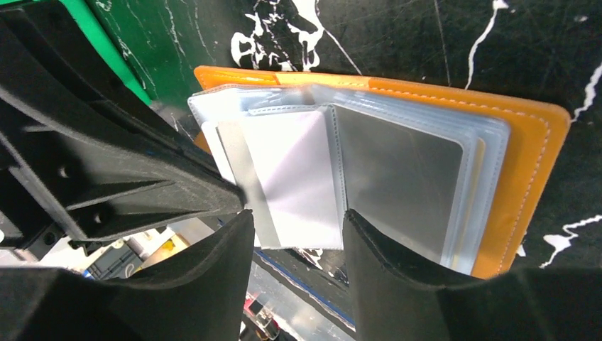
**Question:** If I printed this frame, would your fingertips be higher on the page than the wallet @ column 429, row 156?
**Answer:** no

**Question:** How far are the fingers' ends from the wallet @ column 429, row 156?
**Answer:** 68 mm

